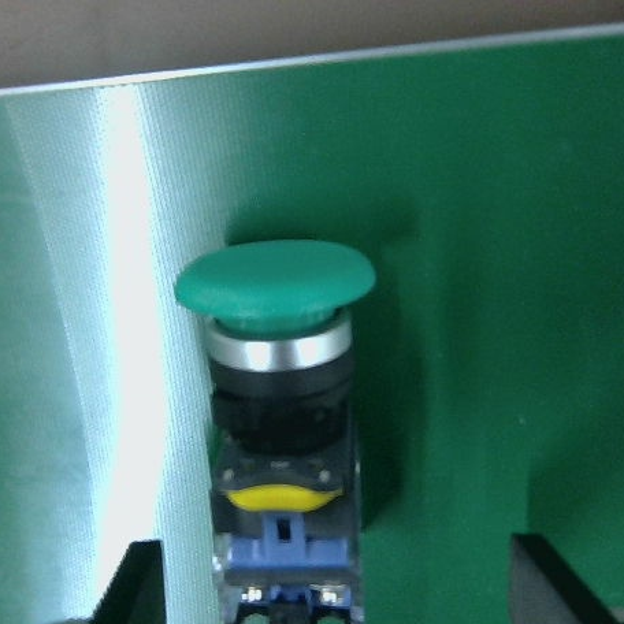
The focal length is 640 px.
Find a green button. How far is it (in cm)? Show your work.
Position in the image: (278, 288)
Edges: (177, 295), (373, 282)
Size in the image = sqrt((373 - 177)^2 + (295 - 282)^2) = 196 px
Physical size: about 3.8 cm
Distance from the camera = focal length * physical size / size in the image = 640 * 3.8 / 196 = 12.4 cm
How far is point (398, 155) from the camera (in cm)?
12.8
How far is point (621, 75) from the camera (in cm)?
11.9
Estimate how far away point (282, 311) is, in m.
0.12
